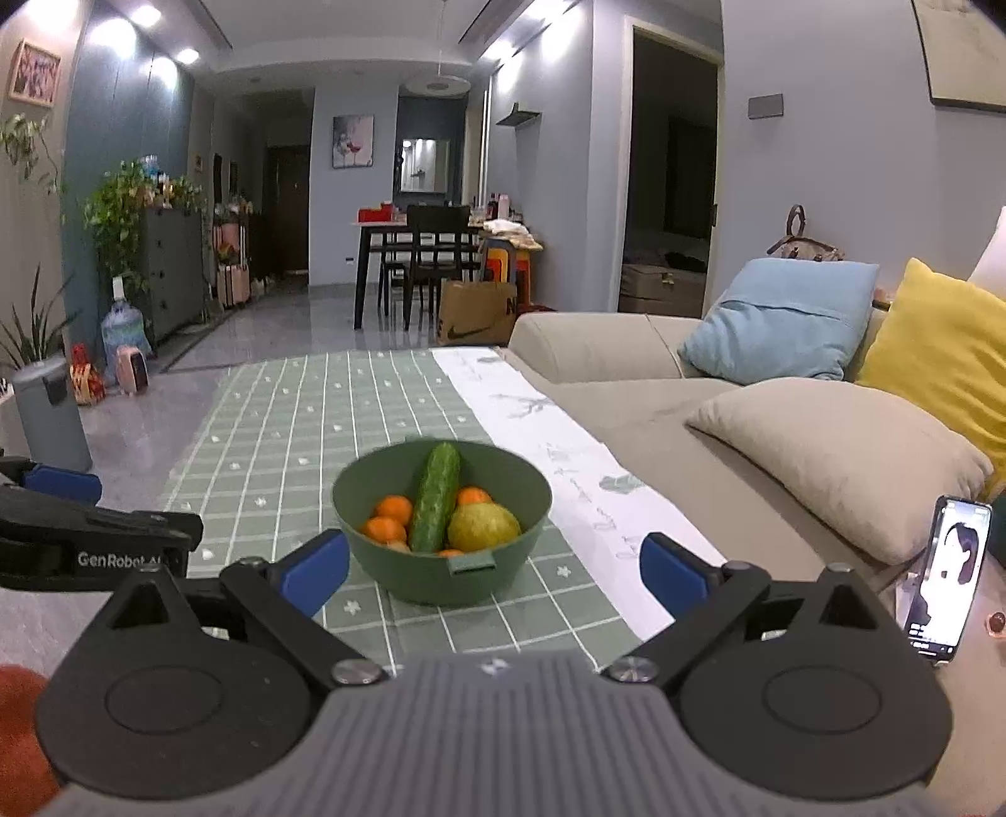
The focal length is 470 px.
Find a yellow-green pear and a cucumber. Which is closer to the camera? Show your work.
Yellow-green pear: at (482, 528), depth: about 39.9 cm
Cucumber: at (435, 496), depth: about 44.2 cm
Compare the depths: 39.9 < 44.2
Closer: yellow-green pear
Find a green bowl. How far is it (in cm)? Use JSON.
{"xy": [441, 571], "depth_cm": 33.1}
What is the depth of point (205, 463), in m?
0.566
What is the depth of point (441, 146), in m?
4.646
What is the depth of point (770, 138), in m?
1.176
